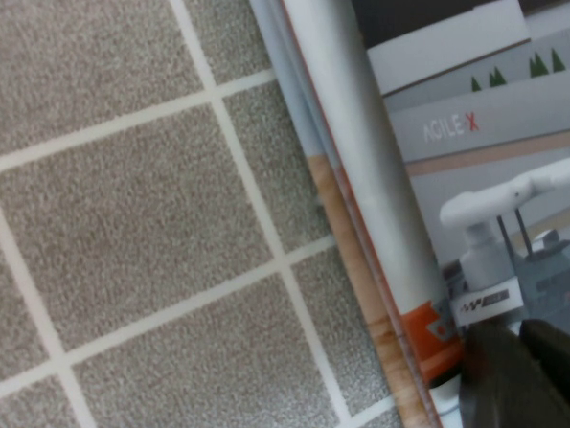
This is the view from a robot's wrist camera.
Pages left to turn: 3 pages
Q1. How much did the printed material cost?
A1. Can't tell from the photo.

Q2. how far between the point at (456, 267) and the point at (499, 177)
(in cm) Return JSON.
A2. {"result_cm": 2.2}

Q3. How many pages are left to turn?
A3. 3 pages.

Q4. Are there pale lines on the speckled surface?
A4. Yes, pale lines cross it in a grid.

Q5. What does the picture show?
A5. A close view of a speckled grey-brown surface with a pale grid, beside glossy printed material showing a white robot arm.

